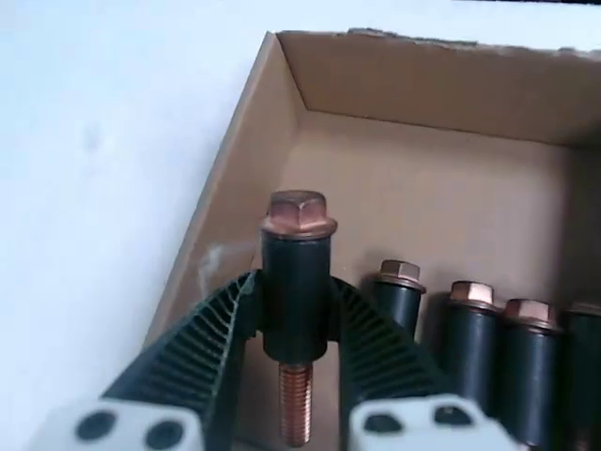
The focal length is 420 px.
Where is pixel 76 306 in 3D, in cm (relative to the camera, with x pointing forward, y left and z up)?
(20.5, 11.2, -3.9)

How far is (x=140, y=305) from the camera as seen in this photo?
0.199 metres

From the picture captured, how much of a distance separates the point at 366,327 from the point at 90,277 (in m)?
0.159

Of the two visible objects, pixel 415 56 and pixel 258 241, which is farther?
pixel 258 241

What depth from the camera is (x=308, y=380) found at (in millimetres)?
133

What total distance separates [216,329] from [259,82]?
113mm

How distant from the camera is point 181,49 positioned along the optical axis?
0.850ft

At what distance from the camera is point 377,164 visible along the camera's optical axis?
0.652 ft

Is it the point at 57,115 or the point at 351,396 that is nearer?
the point at 351,396

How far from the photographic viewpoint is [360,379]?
90 millimetres

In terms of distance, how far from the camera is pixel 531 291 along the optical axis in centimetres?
16.4

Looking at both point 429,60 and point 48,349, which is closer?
point 429,60

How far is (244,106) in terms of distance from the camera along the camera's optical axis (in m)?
0.173

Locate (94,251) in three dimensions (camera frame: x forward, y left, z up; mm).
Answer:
(215, 109, -13)

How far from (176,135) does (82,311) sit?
10.2 centimetres

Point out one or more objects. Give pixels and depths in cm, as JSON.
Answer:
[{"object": "sleeved bolt", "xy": [298, 219], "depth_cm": 11.8}]

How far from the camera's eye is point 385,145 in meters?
0.201

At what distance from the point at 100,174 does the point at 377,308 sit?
7.32 inches
